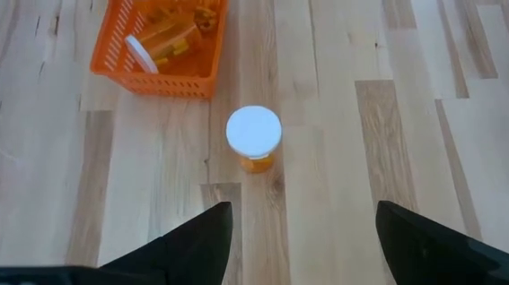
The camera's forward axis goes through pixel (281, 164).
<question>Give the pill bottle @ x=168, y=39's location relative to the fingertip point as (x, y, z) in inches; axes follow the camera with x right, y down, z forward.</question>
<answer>-5.2, -6.0, 7.9</answer>
